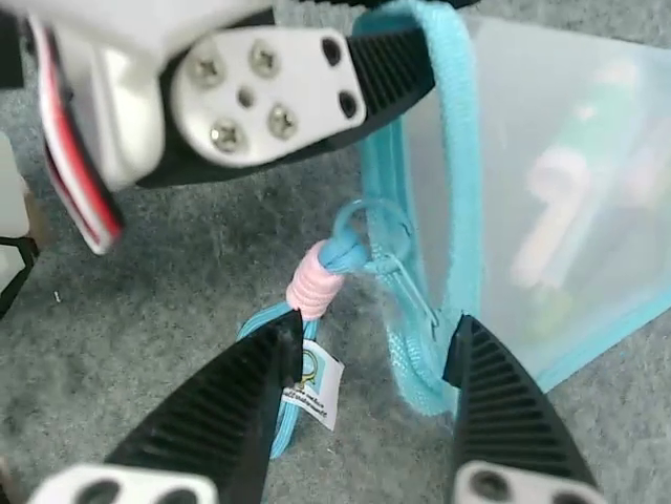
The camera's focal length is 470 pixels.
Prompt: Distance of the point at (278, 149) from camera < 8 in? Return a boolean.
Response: True

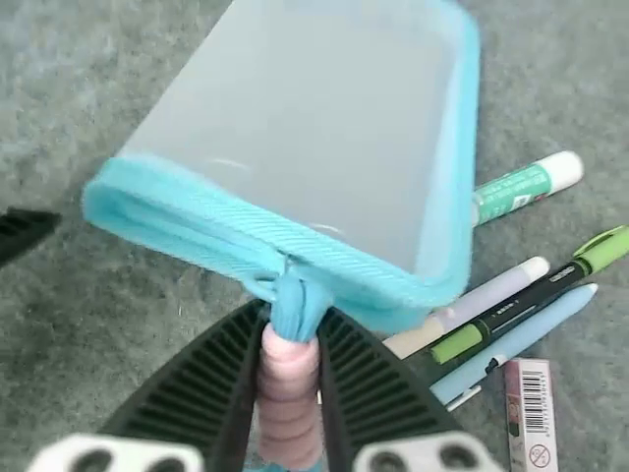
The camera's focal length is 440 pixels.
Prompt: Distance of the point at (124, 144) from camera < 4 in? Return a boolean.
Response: False

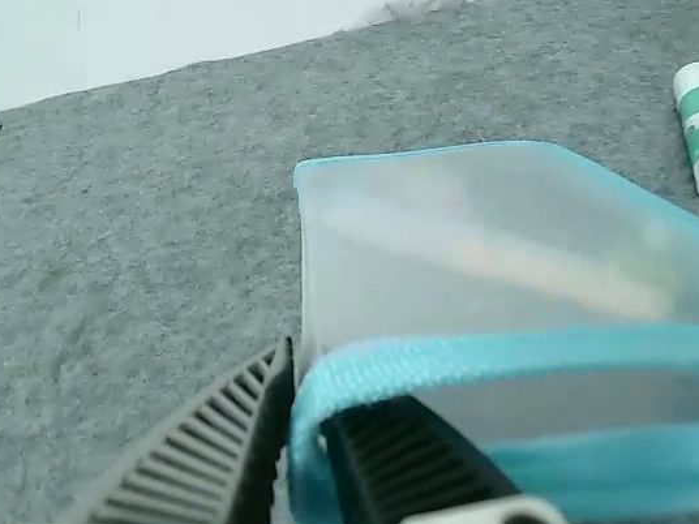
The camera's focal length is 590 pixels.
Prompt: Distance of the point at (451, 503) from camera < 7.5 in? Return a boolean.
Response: True

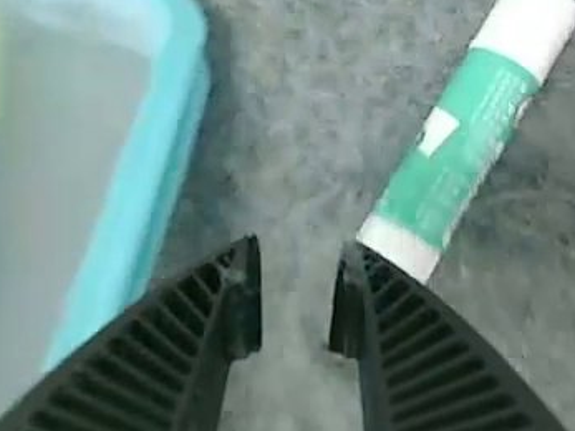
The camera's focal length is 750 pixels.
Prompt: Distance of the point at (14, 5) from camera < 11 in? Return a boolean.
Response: True

